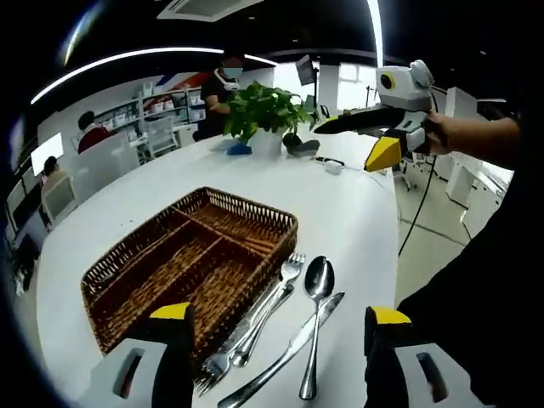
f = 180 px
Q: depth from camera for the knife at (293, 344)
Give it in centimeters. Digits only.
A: 17.7
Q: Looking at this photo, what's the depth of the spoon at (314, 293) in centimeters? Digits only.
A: 23.3
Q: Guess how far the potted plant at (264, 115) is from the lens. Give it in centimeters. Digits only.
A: 55.7
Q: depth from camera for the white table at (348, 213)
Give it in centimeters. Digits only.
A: 39.6
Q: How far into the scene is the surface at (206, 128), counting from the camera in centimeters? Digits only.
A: 131.5
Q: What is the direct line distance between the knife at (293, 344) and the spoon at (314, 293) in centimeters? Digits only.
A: 7.9
